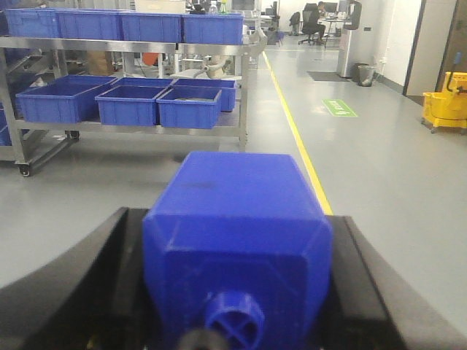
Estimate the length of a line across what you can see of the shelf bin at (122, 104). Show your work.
Real size ≈ 33.7 cm
Edge pixels: (98, 104), (156, 106)
Size in the image = sqrt((156 - 98)^2 + (106 - 104)^2) = 58 px
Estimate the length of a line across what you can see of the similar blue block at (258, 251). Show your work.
Real size ≈ 4.1 cm
Edge pixels: (144, 251), (330, 251)
Size in the image = 330 - 144 = 186 px
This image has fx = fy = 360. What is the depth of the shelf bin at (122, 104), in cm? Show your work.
Distance = focal length * real size / size in the image = 360 * 33.7 / 58 = 209.2 cm
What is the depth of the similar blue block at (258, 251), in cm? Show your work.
Distance = focal length * real size / size in the image = 360 * 4.1 / 186 = 7.9 cm
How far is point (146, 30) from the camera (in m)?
2.05
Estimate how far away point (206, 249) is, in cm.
7.2
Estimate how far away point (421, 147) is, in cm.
295.1
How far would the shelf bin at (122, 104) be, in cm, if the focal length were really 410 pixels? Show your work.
Distance = focal length * real size / size in the image = 410 * 33.7 / 58 = 238.2 cm
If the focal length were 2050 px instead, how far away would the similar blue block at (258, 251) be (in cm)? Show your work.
Distance = focal length * real size / size in the image = 2050 * 4.1 / 186 = 45.2 cm
